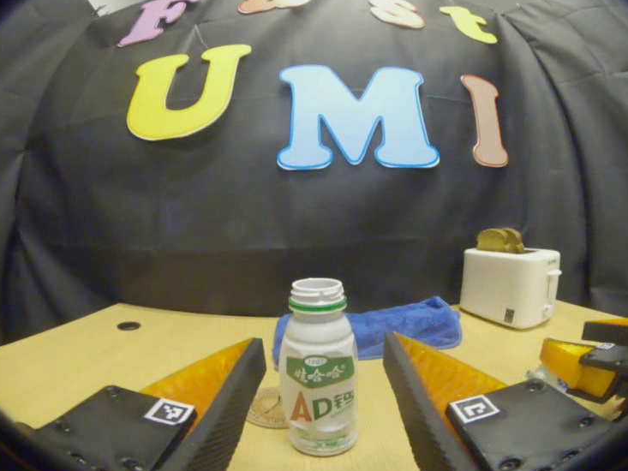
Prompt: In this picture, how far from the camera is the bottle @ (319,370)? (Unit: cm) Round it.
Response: roughly 17 centimetres

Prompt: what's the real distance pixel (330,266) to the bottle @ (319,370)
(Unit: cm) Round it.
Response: roughly 44 centimetres

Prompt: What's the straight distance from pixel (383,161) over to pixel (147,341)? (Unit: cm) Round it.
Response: roughly 68 centimetres

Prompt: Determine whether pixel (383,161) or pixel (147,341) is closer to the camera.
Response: pixel (147,341)

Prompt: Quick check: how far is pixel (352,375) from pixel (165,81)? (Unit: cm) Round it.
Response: roughly 82 centimetres

